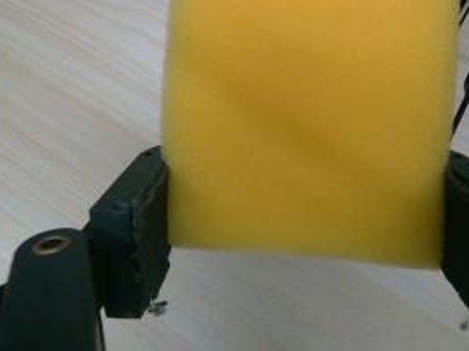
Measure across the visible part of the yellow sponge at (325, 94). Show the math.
Real size ~ 6.4 cm
Edge pixels: (165, 82), (450, 104)
Size in the image = sqrt((450 - 165)**2 + (104 - 82)**2) = 286 px
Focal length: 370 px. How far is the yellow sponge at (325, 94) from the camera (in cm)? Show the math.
Distance from the camera = focal length * real size / size in the image = 370 * 6.4 / 286 = 8.3 cm
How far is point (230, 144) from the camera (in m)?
0.084
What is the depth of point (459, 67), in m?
0.268
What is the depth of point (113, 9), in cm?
27.8
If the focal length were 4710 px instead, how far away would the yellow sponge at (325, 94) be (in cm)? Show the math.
Distance from the camera = focal length * real size / size in the image = 4710 * 6.4 / 286 = 105.4 cm
